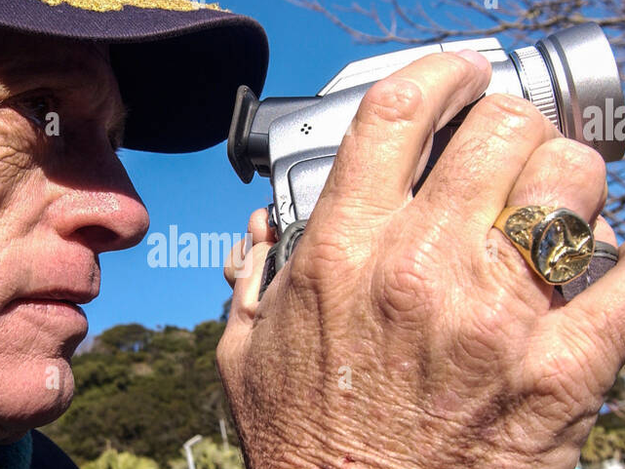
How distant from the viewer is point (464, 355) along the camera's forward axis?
1.11m

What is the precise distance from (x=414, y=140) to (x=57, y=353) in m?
0.77

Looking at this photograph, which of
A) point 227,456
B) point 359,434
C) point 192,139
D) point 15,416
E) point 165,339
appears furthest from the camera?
point 165,339

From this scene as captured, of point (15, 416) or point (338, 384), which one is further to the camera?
point (15, 416)

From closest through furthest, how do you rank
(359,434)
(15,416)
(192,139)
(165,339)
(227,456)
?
(359,434) → (15,416) → (192,139) → (227,456) → (165,339)

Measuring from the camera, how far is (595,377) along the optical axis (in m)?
1.13

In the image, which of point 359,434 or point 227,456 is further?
point 227,456

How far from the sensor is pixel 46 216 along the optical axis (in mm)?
1507

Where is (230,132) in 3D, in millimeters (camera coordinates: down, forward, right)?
(-193, 1584, -156)

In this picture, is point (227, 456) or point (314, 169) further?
point (227, 456)

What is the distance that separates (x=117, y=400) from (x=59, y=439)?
2.52 m

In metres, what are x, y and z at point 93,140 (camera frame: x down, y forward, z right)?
(-0.19, 1.64, -0.44)

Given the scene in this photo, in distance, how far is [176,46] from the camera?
1.85m

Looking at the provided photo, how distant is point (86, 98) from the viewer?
1.58 meters

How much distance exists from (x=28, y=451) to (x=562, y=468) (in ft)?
3.60

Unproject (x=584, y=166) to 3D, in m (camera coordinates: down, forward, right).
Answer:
(-0.09, 1.20, 0.37)

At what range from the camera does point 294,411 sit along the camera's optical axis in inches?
46.5

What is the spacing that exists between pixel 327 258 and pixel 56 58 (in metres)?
0.69

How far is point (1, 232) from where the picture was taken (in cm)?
142

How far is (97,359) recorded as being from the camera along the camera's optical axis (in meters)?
32.5

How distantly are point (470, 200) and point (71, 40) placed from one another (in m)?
0.82

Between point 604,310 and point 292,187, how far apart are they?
548 millimetres

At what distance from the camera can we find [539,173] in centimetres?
119
